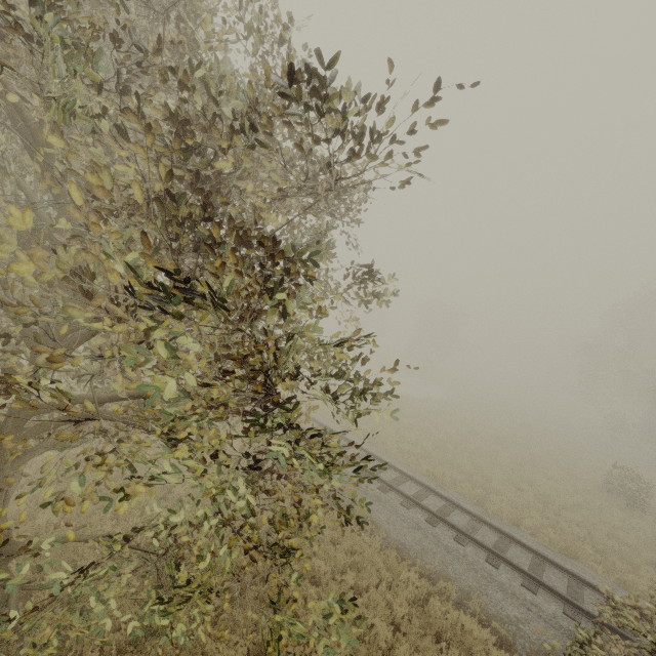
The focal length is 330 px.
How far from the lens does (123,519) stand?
8.51m

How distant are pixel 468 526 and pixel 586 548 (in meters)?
5.22

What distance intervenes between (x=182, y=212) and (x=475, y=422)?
98.0 feet

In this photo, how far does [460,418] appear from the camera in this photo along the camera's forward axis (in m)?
27.7

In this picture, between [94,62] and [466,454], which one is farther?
[466,454]

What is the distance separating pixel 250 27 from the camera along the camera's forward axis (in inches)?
142

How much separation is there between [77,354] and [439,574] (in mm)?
10603

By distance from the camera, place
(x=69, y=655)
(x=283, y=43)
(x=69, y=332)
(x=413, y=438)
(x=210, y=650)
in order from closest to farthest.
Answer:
(x=283, y=43) → (x=69, y=332) → (x=69, y=655) → (x=210, y=650) → (x=413, y=438)

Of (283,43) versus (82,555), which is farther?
(82,555)

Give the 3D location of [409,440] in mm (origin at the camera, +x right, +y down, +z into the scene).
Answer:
(4782, 6587, 19250)

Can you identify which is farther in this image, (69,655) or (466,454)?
(466,454)

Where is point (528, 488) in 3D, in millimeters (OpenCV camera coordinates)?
(10128, 8108, 16578)

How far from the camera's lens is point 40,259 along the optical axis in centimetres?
222

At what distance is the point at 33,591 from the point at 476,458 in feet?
62.1

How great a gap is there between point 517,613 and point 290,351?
10.8 metres

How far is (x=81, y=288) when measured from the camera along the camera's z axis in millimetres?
3303

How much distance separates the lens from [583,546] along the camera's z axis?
12555mm

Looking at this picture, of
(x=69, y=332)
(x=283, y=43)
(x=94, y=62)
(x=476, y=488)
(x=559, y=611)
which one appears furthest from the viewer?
(x=476, y=488)

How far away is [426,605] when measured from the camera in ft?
28.3

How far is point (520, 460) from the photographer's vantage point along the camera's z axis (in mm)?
20578
